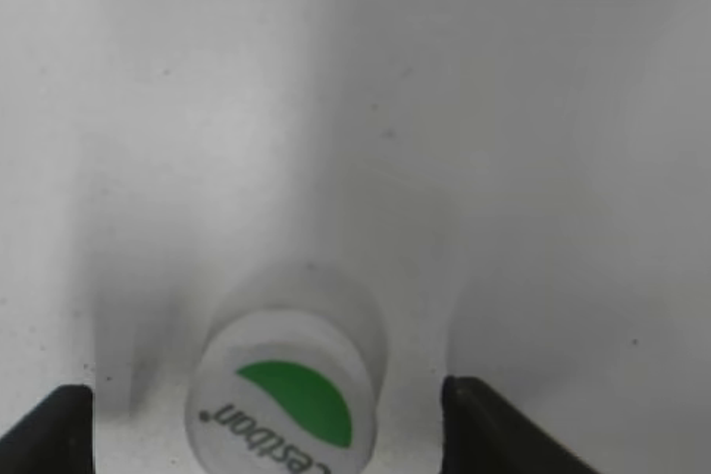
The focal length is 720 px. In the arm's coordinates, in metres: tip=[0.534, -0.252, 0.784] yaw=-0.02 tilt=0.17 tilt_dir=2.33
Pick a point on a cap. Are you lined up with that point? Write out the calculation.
Cap: pixel (281, 404)
Going straight down, the gripper lands at: (268, 439)
Gap right in the image ≈ 0.003 m
Gap up in the image ≈ 0.011 m
Image right, in the arm's axes = (cos(yaw), sin(yaw)) = (cos(-0.02), sin(-0.02)) = (1.000, -0.020)
Image up, in the arm's axes = (-sin(yaw), cos(yaw)) = (0.020, 1.000)
Move = gap right × image right + gap up × image up = 0.003 × (1.000, -0.020) + 0.011 × (0.020, 1.000) = (0.003, 0.011) m
Goal = tip + move = (0.534, -0.252) + (0.003, 0.011) = (0.537, -0.241) m
Distance to move = √(0.003² + 0.011²) = 0.011 m
Lined up (within 0.02 m)? 0.011 < 0.02, so yes
